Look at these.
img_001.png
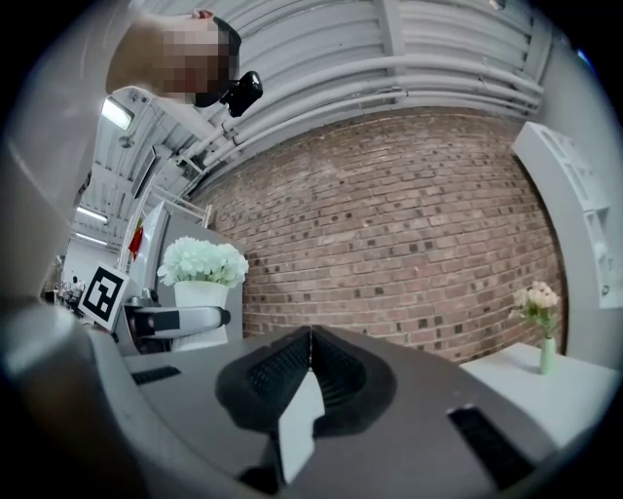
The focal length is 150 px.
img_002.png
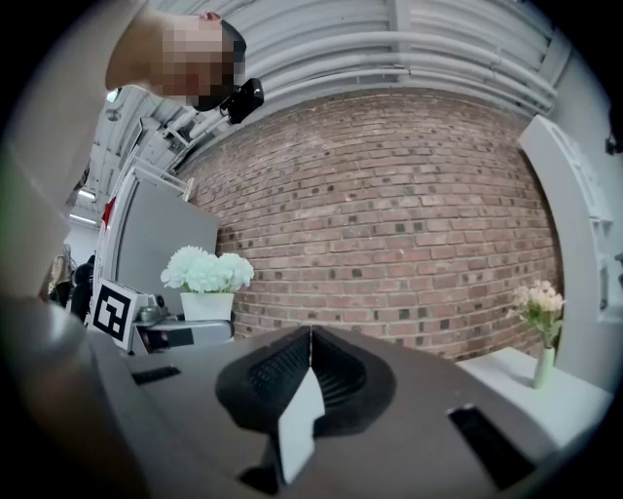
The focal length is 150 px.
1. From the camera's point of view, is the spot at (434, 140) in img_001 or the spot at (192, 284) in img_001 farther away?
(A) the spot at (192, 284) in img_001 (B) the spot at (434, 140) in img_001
(B)
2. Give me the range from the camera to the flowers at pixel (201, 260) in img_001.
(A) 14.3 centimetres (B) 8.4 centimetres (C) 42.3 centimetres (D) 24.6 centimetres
(A)
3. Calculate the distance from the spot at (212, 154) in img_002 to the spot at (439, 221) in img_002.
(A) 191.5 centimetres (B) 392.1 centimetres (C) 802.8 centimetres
(A)
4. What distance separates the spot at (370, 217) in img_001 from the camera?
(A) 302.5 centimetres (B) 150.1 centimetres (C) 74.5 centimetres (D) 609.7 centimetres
(C)
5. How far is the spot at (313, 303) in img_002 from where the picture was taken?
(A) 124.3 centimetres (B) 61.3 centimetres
(B)
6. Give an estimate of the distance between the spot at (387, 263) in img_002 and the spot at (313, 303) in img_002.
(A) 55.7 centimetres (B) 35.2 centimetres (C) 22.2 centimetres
(B)
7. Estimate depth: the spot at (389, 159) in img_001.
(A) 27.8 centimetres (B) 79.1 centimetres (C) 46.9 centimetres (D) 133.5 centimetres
(B)
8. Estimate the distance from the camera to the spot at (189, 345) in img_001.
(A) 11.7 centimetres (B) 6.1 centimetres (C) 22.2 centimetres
(A)
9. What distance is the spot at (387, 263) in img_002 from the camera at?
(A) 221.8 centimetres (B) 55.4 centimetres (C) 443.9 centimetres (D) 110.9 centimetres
(B)
